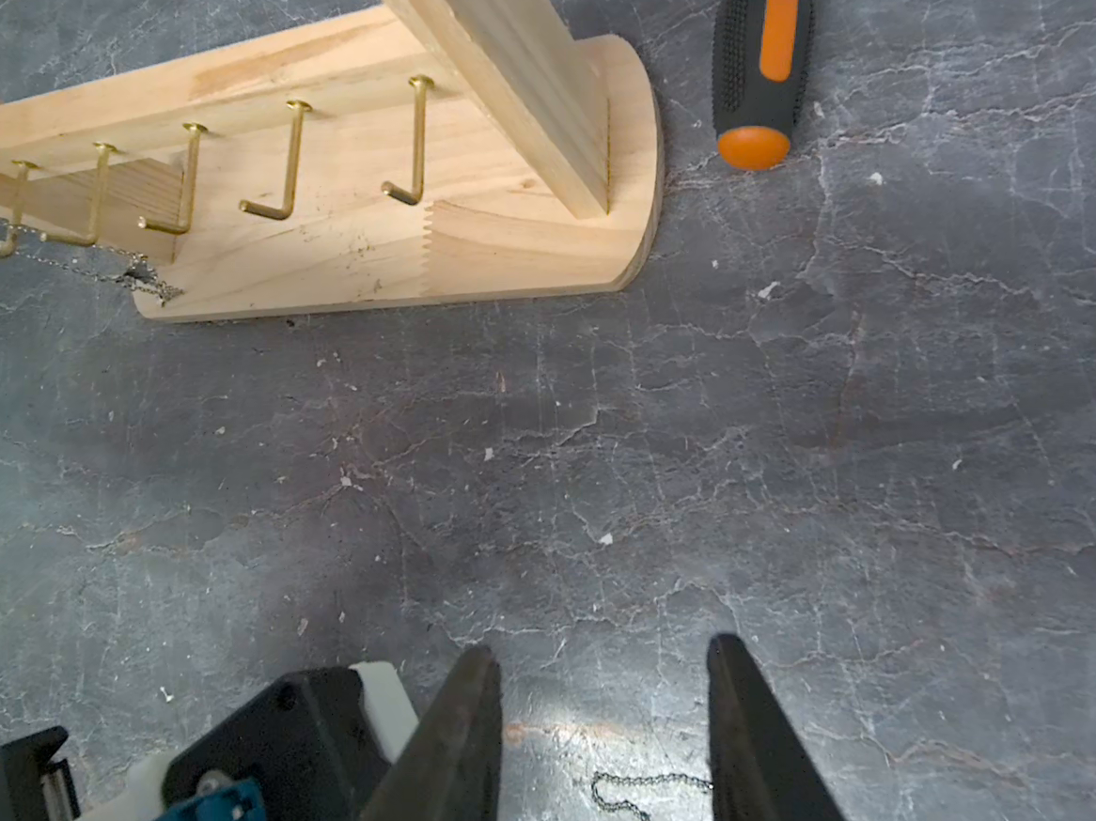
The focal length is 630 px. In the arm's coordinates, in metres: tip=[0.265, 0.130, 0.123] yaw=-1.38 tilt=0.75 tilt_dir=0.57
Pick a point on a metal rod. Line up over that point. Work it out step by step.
Metal rod: pixel (289, 188)
Going straight down, the gripper lands at: (718, 593)
Error right in the image ≈ -0.102 m
Error up in the image ≈ 0.105 m
Image right, in the arm's axes = (cos(yaw), sin(yaw)) = (cos(-1.38), sin(-1.38)) = (0.190, -0.982)
Image up, in the arm's axes = (-sin(yaw), cos(yaw)) = (0.982, 0.190)
Move = error right × image right + error up × image up = -0.102 × (0.190, -0.982) + 0.105 × (0.982, 0.190) = (0.084, 0.120) m
New position = tip + move = (0.265, 0.130) + (0.084, 0.120) = (0.349, 0.250) m
Length of the move = √(0.084² + 0.120²) = 0.146 m
Already lined up (within 0.02 m)? 0.146 ≥ 0.02, so no
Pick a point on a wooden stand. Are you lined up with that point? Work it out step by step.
Wooden stand: pixel (534, 215)
Going straight down, the gripper lands at: (718, 593)
Error right in the image ≈ -0.061 m
Error up in the image ≈ 0.122 m
Image right, in the arm's axes = (cos(yaw), sin(yaw)) = (cos(-1.38), sin(-1.38)) = (0.190, -0.982)
Image up, in the arm's axes = (-sin(yaw), cos(yaw)) = (0.982, 0.190)
Move = error right × image right + error up × image up = -0.061 × (0.190, -0.982) + 0.122 × (0.982, 0.190) = (0.108, 0.083) m
New position = tip + move = (0.265, 0.130) + (0.108, 0.083) = (0.373, 0.213) m
Length of the move = √(0.108² + 0.083²) = 0.136 m
Lined up (within 0.02 m)? 0.136 ≥ 0.02, so no
